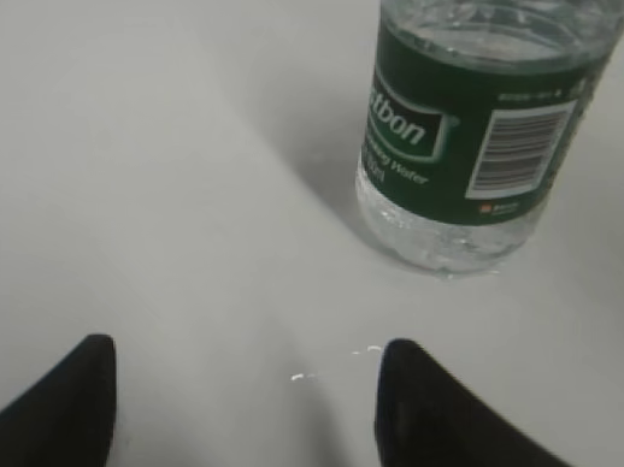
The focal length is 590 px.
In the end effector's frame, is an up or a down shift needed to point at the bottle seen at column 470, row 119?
up
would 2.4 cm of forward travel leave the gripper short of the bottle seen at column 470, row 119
yes
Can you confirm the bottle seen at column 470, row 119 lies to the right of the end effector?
yes
